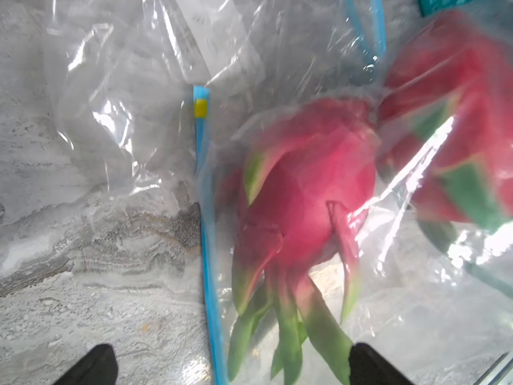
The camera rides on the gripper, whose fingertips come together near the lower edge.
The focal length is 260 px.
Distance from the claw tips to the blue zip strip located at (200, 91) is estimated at 0.206 meters.
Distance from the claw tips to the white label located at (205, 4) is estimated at 0.265 meters.
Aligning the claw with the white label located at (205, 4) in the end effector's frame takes 0.027 meters left and 0.135 meters up.
